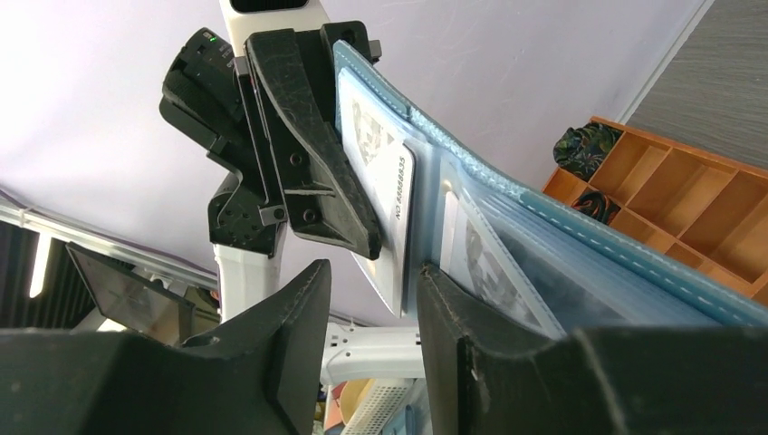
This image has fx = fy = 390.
Because of the holder at <616, 273>, which side of the frame is the safe lane, left or right?
[A] right
[B] left
[B]
With the camera held level facing south, which way from centre lies the holder at <616, 273>, east or west?
[A] east
[B] west
[B]
